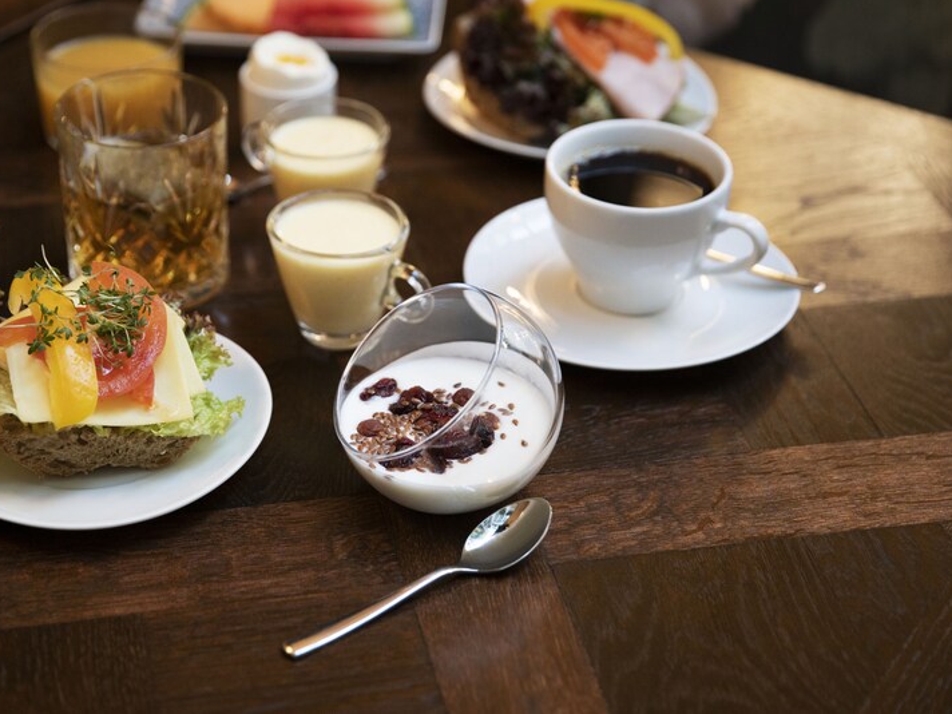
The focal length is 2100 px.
1. Figure out whether the fruit platter at pixel column 294, row 10 or the open-faced sandwich at pixel column 80, row 377 is nearer the camera.
open-faced sandwich
2. How far does the camera sit from the white plate at pixel column 99, row 486? (Unit: m) Number only.
0.891
3. Q: distance between the fruit platter at pixel column 294, row 10 and the white plate at pixel column 99, row 486? (Unit: m) Number only.
0.447
4. depth check: pixel column 543, row 114 vs pixel column 903, row 479, which is farther
pixel column 543, row 114
5. At what distance from the camera does the silver teaspoon at pixel column 475, row 559 appear? (Unit: m) Number only.
0.862
6. In this picture, how far from the camera is the small glass cup at pixel column 146, row 177? (Unit: m) Number only.
1.012
7. Q: distance between the small glass cup at pixel column 146, row 177 and the open-faced sandwich at pixel column 80, row 377? (Unit: m) Number only.
0.169
